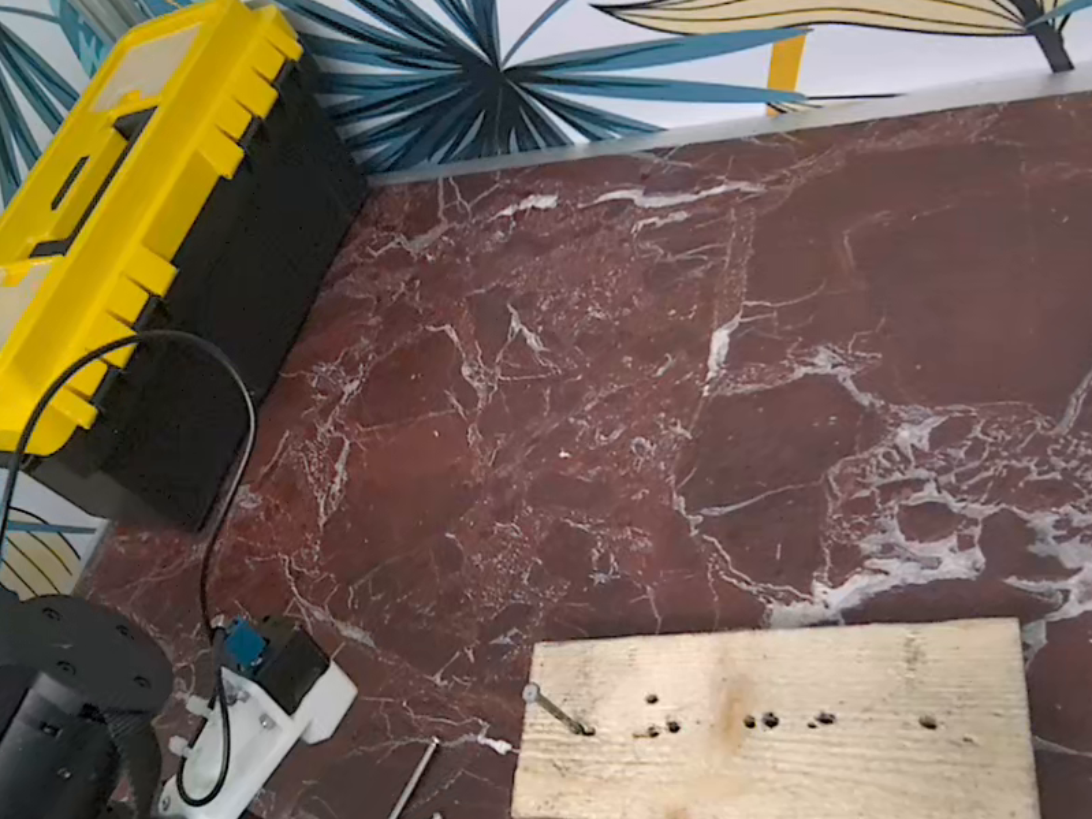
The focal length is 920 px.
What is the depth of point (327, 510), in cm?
62.7
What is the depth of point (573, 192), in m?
0.658
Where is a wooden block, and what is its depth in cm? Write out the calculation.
Position in the image: (848, 745)
Edge pixels: (525, 716), (1031, 748)
Span in the image = √((1031 − 525)² + (748 − 716)²) = 507 px
Physical span ≈ 20.0 cm
Distance = focal length × physical span / span in the image = 920 × 20.0 / 507 = 36.3 cm
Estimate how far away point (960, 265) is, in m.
0.475
